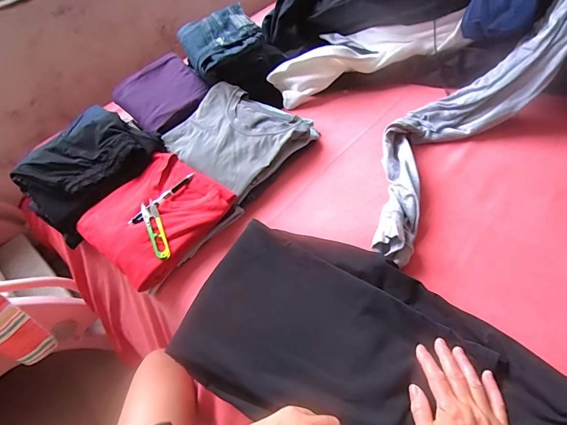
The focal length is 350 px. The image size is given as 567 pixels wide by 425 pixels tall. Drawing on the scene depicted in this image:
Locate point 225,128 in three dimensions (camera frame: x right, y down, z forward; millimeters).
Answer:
(-124, -178, 752)

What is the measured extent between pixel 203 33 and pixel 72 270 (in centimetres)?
65.1

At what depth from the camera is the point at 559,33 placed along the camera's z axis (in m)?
0.614

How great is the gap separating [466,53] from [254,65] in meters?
0.473

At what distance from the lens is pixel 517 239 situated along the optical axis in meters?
0.560

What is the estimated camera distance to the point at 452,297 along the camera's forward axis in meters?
0.501

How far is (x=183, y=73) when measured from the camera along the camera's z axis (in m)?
0.868

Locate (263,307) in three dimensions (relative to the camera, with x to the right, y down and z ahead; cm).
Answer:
(-2.8, 13.6, 50.5)

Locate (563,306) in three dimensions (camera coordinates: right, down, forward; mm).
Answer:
(385, 129, 485)

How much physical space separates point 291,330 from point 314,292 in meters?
0.061

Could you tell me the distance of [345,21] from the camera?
871 millimetres

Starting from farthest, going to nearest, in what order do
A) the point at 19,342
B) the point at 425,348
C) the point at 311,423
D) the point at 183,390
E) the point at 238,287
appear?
the point at 19,342 > the point at 183,390 > the point at 238,287 > the point at 425,348 > the point at 311,423

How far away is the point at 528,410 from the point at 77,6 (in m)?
1.289

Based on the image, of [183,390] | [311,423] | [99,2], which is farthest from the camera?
[99,2]

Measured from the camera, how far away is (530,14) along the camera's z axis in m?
0.643

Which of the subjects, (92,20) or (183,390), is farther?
(92,20)

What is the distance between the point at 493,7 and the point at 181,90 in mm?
666

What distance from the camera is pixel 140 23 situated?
111.8cm

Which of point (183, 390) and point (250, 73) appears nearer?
point (183, 390)

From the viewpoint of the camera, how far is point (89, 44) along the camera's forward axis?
105.4 centimetres

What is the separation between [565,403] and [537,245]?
0.803 feet

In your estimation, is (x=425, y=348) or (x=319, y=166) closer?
(x=425, y=348)

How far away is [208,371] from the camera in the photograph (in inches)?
18.42
